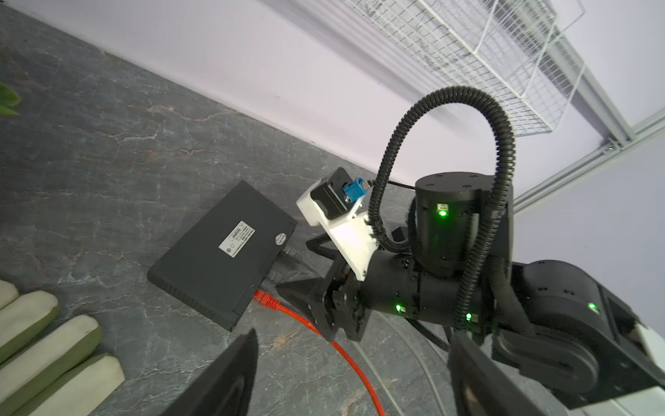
<question>Give an estimate of the distance between the red plug at 265,299 and the spot at pixel 207,96. (Unit: cm) Number only.</question>
<answer>35.0</answer>
<question>Tell which is farther away: the spot at pixel 207,96 or the switch at 224,252.</question>
<answer>spot at pixel 207,96</answer>
<question>How much more remote from the camera is the spot at pixel 514,51 than the spot at pixel 184,325, in cm? Number only.</question>
<answer>14.9</answer>
<question>Estimate the camera's range to the red plug at 265,299. (Unit: cm) Number only.</question>
<answer>32.4</answer>
<question>In terms of distance from the camera, by what margin does the spot at pixel 649,121 exceed the spot at pixel 283,399, in cm? Number only.</question>
<answer>27.4</answer>
<question>What distance separates the spot at pixel 537,232 from the camera, in cm? Number only.</question>
<answer>73.9</answer>
<question>Depth of the spot at pixel 91,309 from the viewer, in cm? Number only.</question>
<answer>25.1</answer>
